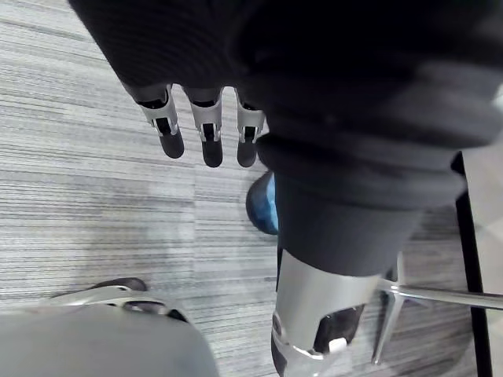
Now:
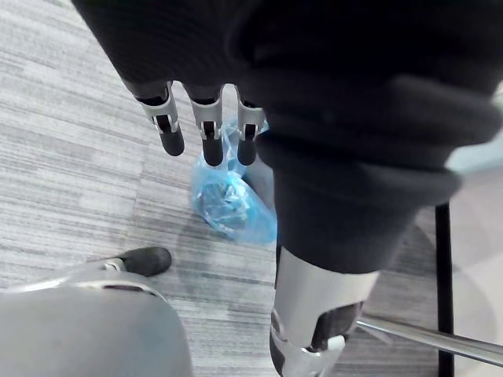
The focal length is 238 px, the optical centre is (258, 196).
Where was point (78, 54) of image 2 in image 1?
[111, 88]
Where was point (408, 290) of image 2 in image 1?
[438, 255]
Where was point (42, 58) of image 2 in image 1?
[78, 99]
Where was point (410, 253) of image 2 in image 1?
[436, 221]
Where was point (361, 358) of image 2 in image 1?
[409, 323]
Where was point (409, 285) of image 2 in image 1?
[438, 251]
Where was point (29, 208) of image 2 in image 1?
[108, 251]
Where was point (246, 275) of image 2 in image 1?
hidden
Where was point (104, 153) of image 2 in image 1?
[160, 184]
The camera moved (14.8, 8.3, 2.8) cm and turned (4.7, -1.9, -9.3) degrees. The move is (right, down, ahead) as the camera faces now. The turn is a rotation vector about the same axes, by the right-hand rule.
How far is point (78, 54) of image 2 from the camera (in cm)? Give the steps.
Same point in image 1: (111, 88)
Lens distortion: small
With the camera's turn undone = (111, 88) rotated by (-4.7, 1.9, 9.3) degrees = (143, 92)
Shift in x = 143 - 78 = 65 px
Pixels from centre = 143 - 258 = -115 px
Depth = (focal length * move right - pixels from centre * move ahead) / shift = (238 * 14.8 - (-115) * 2.8) / 65 = (3522.4 - (-322)) / 65 = 3844.4 / 65 = 59.1 cm
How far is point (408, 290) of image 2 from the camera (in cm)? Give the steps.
Same point in image 1: (438, 255)
Lens distortion: small
With the camera's turn undone = (438, 255) rotated by (-4.7, 1.9, 9.3) degrees = (442, 309)
Shift in x = 442 - 408 = 34 px
Pixels from centre = 442 - 258 = 184 px
Depth = (focal length * move right - pixels from centre * move ahead) / shift = (238 * 14.8 - 184 * 2.8) / 34 = (3522.4 - 515.2) / 34 = 3007.2 / 34 = 88.4 cm
